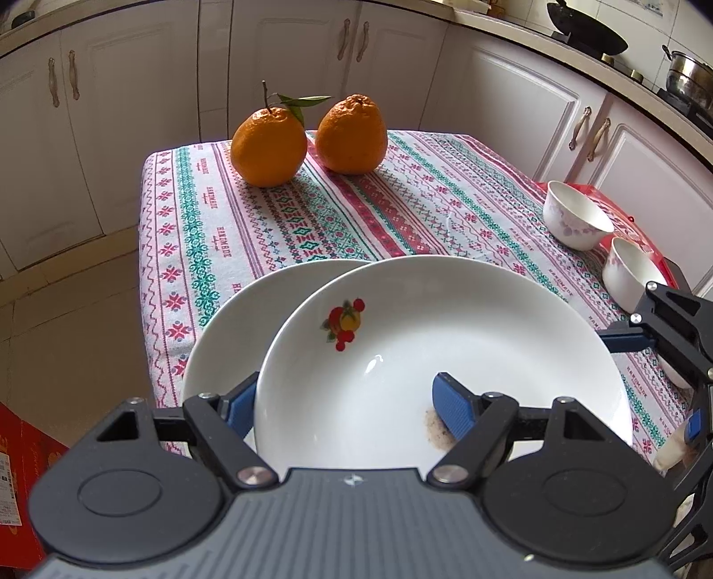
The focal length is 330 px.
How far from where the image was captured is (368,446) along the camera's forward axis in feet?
0.46

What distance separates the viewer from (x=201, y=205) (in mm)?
284

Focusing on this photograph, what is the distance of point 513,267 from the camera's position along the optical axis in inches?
12.37

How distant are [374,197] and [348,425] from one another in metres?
0.26

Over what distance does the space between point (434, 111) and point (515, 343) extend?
1.23 meters

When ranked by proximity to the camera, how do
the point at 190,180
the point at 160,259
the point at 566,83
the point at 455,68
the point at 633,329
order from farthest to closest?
the point at 455,68 → the point at 566,83 → the point at 190,180 → the point at 160,259 → the point at 633,329

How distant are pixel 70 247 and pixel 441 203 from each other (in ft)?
3.62

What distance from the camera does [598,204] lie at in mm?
549

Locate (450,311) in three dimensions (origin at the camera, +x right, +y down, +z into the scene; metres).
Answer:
(0.055, 0.007, 0.183)

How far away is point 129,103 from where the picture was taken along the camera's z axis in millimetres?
611

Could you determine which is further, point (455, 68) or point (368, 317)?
point (455, 68)

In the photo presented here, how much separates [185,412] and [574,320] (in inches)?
7.50

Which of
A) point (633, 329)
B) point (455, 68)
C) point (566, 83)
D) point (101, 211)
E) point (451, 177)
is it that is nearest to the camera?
point (633, 329)

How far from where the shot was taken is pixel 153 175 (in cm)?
31.2

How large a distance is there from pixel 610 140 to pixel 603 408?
2.892 ft

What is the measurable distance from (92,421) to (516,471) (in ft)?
3.04

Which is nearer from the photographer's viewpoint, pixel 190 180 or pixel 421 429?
pixel 421 429

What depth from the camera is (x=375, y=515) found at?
49 mm

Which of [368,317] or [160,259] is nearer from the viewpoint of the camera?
[368,317]

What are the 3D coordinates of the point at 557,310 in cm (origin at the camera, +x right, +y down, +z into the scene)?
(11.6, 0.6, 16.4)

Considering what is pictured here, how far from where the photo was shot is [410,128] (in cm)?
119.7

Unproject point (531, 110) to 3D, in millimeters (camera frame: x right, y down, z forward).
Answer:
(537, -568, 775)

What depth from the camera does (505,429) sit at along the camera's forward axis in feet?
0.25
